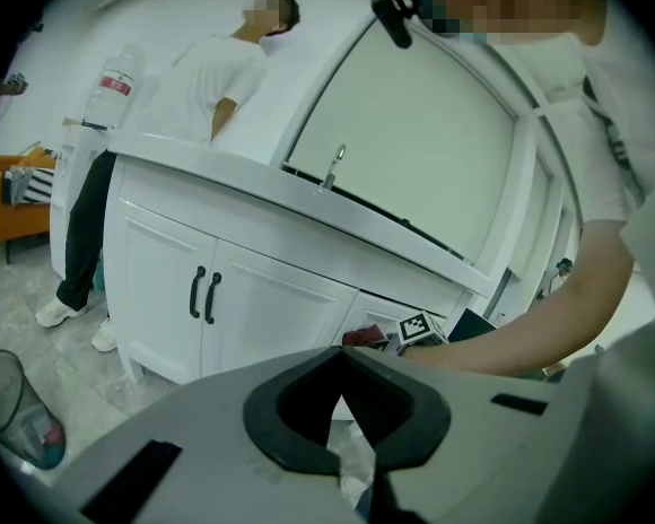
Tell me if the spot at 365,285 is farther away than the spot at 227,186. yes
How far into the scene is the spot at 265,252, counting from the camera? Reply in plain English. 11.8 inches.
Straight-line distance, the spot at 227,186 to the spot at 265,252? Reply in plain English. About 5.3 inches.
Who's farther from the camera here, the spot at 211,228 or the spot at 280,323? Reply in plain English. The spot at 280,323.
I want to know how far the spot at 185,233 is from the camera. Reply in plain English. Depth: 10.7 inches.
